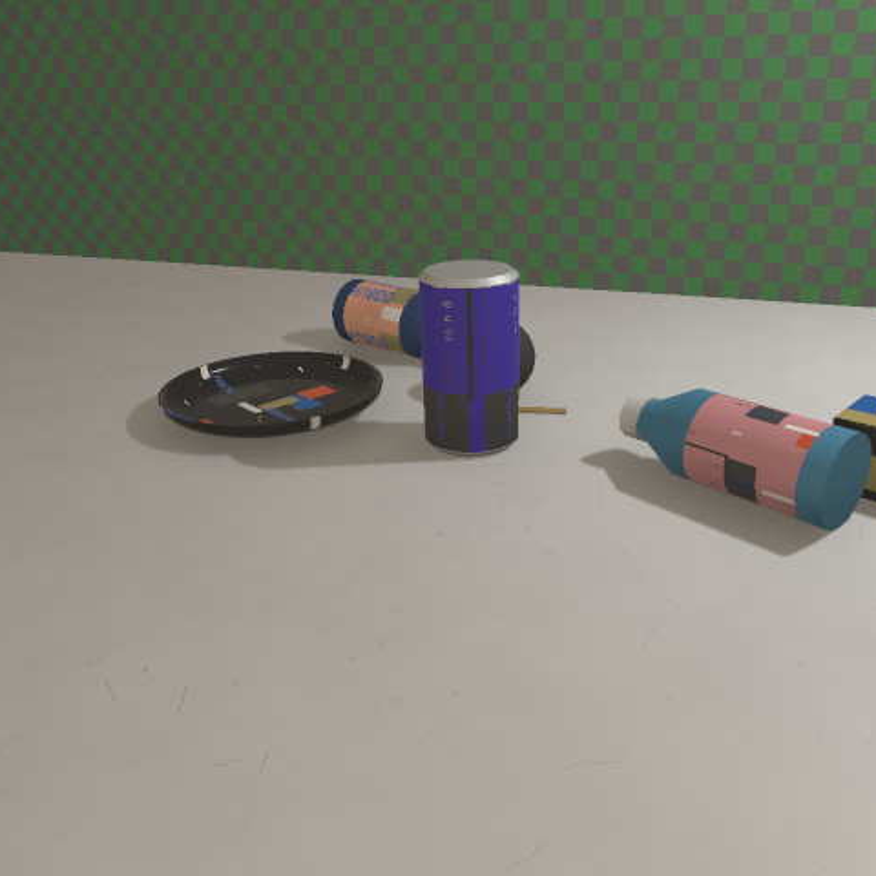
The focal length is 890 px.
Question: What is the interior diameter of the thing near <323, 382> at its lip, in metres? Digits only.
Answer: 0.166

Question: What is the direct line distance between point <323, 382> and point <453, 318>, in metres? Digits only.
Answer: 0.210

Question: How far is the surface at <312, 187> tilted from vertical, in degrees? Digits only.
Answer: 0

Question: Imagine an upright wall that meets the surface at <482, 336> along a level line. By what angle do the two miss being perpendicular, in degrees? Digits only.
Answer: 90

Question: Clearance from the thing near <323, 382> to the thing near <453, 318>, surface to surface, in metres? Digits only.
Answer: 0.049

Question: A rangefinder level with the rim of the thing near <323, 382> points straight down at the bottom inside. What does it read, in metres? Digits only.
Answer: 0.017

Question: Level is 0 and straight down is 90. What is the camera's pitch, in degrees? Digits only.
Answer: 23

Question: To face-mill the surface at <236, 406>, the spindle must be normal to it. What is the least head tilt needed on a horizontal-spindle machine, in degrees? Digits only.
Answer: 90

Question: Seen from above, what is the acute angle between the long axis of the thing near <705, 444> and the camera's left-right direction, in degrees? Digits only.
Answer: 49

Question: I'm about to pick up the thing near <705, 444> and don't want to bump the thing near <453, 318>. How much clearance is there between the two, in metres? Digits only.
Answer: 0.071

